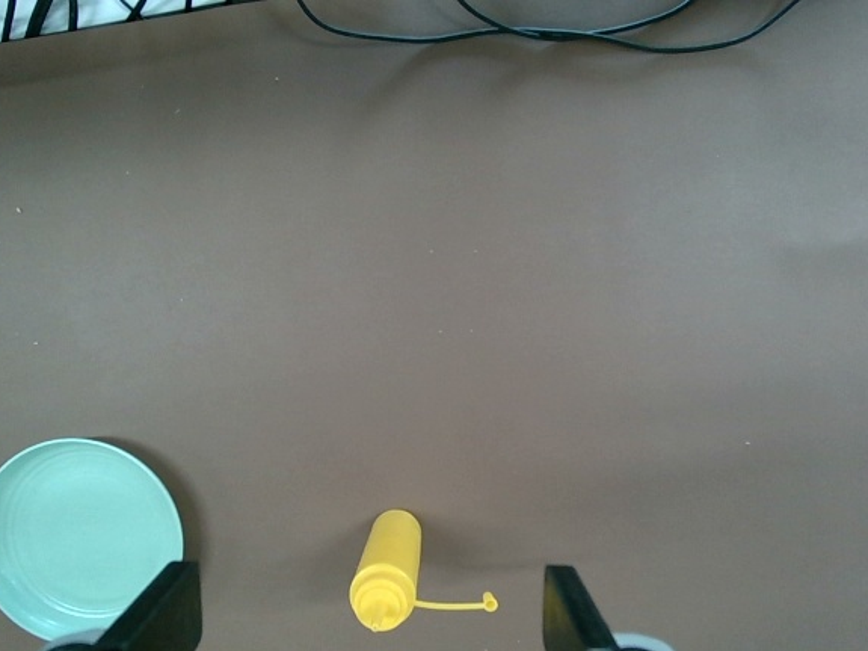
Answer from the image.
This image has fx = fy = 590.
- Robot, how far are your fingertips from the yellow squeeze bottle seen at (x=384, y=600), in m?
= 0.266
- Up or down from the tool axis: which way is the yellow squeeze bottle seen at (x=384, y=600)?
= down
